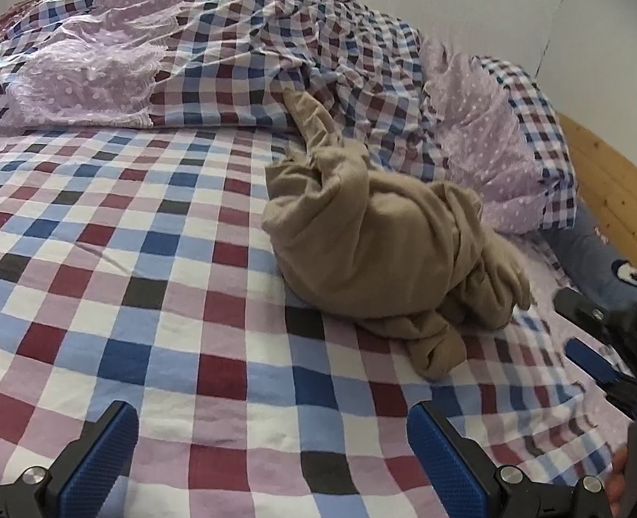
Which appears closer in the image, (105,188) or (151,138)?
(105,188)

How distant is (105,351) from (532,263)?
0.655 meters

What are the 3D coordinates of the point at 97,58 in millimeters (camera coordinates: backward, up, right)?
(-362, 332, -316)

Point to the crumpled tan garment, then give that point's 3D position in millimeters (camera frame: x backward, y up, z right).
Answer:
[389,255], at (-192, 3, 41)

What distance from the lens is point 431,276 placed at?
0.665 ft

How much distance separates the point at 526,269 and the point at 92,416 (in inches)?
22.84

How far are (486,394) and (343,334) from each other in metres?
0.129

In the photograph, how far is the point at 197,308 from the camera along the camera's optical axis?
18.0 centimetres

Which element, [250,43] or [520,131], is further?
[520,131]

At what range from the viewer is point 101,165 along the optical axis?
277mm

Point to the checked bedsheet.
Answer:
[113, 314]

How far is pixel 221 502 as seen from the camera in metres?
0.095

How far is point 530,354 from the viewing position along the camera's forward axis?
0.291 m

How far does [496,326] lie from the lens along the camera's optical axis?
24.9 cm

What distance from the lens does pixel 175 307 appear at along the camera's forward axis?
17.5 cm

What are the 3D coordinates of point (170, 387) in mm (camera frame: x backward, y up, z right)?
(-137, -59, -69)

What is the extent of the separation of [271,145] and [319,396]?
14.01 inches

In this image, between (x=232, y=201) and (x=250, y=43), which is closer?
(x=232, y=201)

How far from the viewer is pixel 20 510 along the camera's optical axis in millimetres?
32
